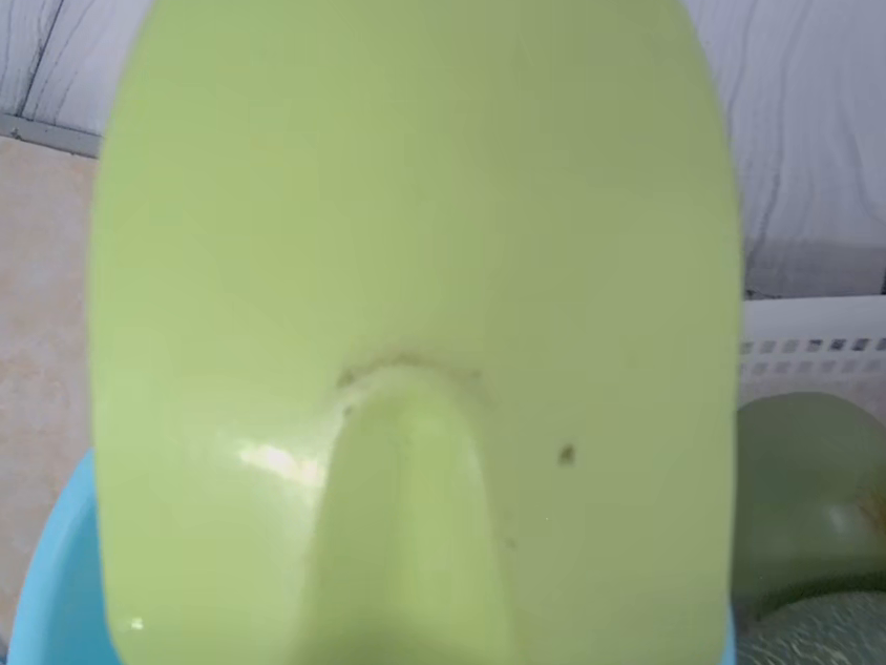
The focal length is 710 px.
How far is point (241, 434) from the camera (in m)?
0.072
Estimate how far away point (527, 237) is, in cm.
6.8
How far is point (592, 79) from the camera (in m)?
0.067
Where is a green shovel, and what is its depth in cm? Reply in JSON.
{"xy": [416, 189], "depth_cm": 6.6}
